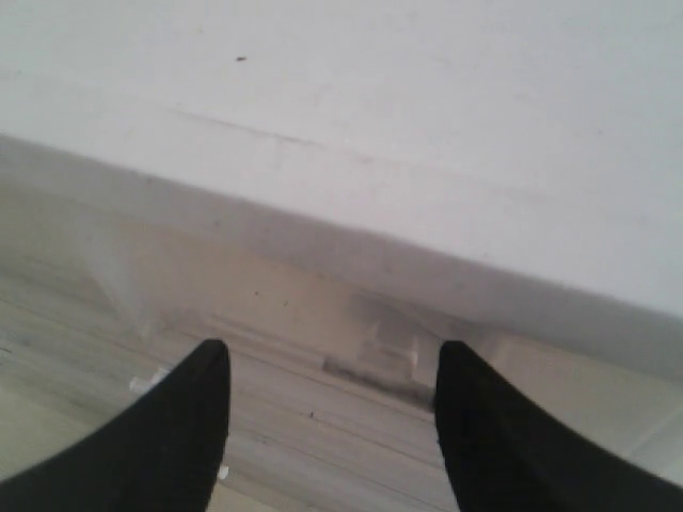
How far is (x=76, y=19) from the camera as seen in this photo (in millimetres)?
158

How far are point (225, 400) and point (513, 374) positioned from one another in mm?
71

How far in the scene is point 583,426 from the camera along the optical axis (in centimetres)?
14.0

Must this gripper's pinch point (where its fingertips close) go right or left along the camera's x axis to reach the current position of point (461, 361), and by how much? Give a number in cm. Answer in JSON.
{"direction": "right", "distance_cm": 2.5}

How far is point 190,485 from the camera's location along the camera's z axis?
3.47 inches

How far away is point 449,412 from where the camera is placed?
10.7cm

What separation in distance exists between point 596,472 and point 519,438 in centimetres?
1.1

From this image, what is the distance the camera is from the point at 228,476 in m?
0.292

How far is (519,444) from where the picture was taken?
0.249 ft

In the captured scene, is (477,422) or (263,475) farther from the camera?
(263,475)

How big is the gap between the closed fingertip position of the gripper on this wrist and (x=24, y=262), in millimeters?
141

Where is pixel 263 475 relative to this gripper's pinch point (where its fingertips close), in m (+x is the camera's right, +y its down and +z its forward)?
(-0.040, 0.100, 0.167)

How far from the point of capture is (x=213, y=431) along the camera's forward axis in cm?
10.1

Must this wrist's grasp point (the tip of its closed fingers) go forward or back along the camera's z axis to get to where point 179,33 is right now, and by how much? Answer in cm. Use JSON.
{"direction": "forward", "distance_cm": 2.9}

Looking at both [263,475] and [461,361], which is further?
[263,475]

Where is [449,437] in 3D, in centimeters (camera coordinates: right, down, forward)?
(2.2, 4.2, 10.7)

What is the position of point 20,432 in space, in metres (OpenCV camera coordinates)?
(-0.187, 0.118, 0.311)

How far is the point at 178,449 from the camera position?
0.081 m

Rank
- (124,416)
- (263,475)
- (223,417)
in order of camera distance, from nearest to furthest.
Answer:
(124,416), (223,417), (263,475)

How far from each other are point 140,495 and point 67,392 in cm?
28.6

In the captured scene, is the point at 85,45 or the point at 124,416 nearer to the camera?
the point at 124,416

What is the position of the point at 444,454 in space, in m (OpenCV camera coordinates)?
(0.022, 0.047, 0.112)

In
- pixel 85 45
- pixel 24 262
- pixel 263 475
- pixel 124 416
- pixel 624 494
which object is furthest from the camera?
pixel 263 475

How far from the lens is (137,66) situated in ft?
0.451

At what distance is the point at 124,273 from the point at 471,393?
0.120 m

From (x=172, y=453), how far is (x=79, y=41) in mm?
121
